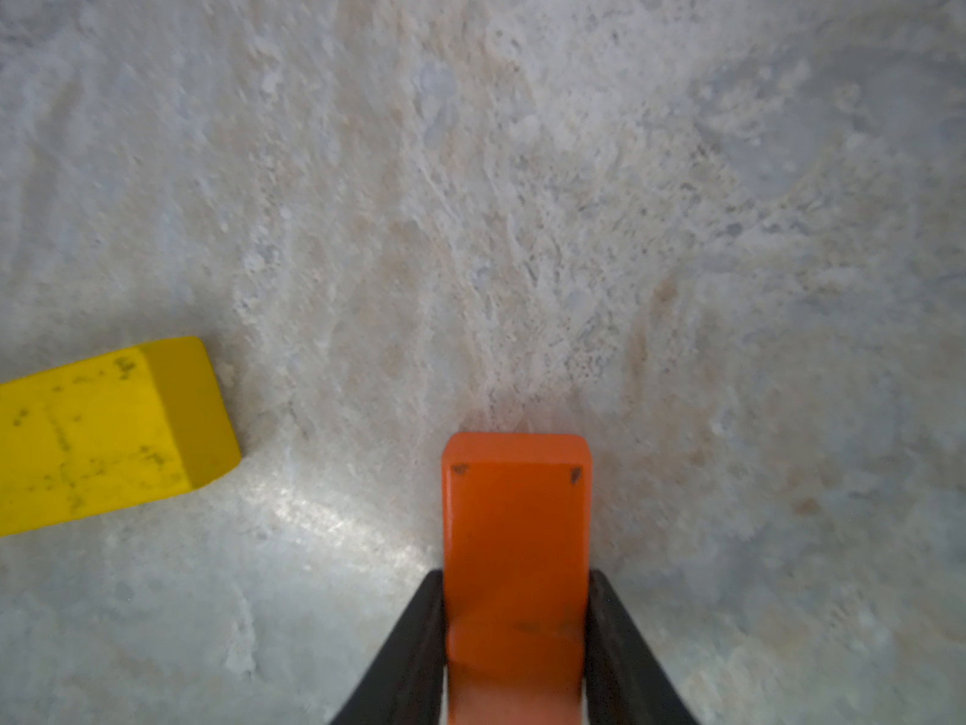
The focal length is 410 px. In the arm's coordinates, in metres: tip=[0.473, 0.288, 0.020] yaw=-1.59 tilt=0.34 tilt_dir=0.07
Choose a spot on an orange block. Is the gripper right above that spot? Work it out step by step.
Orange block: at (517, 479)
Going straight down, the gripper lands at: (520, 593)
Error right in the picture ≈ -0.001 m
Error up in the picture ≈ 0.031 m
Picture right, in the arm's axes = (cos(yaw), sin(yaw)) = (cos(-1.59), sin(-1.59)) = (-0.019, -1.000)
Picture up, in the arm's axes = (-sin(yaw), cos(yaw)) = (1.000, -0.019)
Move = error right × picture right + error up × picture up = -0.001 × (-0.019, -1.000) + 0.031 × (1.000, -0.019) = (0.031, 0.000) m
New position = tip + move = (0.473, 0.288) + (0.031, 0.000) = (0.504, 0.288) m
Length of the move = √(0.031² + 0.000²) = 0.031 m
Lined up (within 0.02 m)? 0.031 ≥ 0.02, so no
